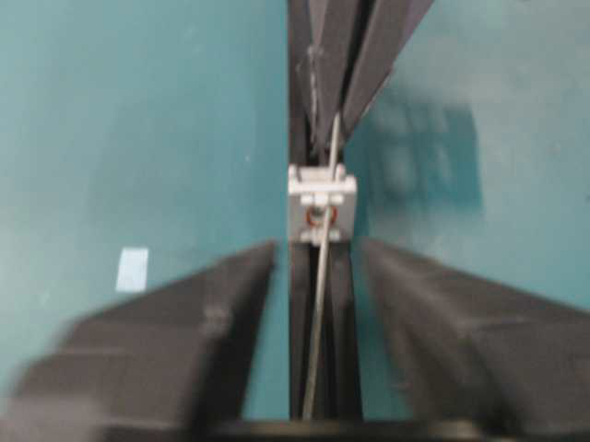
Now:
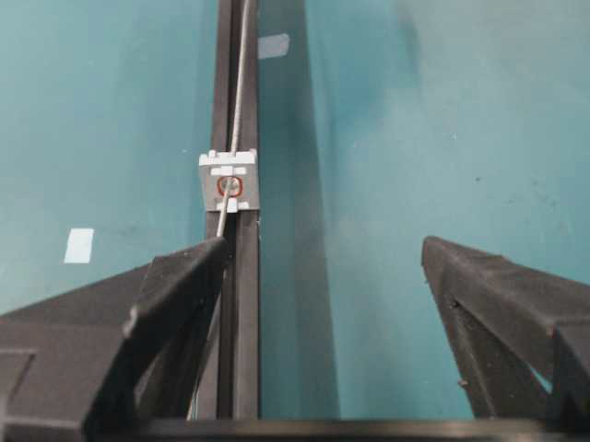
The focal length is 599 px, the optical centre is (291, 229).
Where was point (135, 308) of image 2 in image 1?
on the gripper
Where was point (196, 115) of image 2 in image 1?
[259, 119]
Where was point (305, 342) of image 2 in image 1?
[395, 393]
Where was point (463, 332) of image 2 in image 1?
on the gripper
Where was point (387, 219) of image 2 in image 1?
[482, 246]
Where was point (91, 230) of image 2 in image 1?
[146, 252]
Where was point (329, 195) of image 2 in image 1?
[414, 216]
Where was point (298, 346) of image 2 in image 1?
[387, 398]
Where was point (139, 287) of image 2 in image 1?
on the gripper
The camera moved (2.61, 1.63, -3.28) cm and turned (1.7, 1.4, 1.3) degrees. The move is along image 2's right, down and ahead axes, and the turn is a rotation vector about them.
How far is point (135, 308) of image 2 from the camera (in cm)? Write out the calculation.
Same point in image 1: it moves with the camera, so can't triangulate
Depth by eye ≈ 9.0 cm
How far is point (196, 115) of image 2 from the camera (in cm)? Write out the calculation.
Same point in image 1: (259, 119)
Lens distortion: small
With the camera's turn undone = (259, 119) rotated by (-1.7, -1.4, -1.3) degrees = (242, 138)
Parallax in x = 242 - 196 = 46 px
Pixels from centre = 242 - 291 = -49 px
Depth = (focal length × move right - pixels from centre × move ahead) / parallax = (599 × 2.61 - (-49) × (-3.28)) / 46 = (1563.39 - 160.72) / 46 = 1402.67 / 46 = 30.5 cm
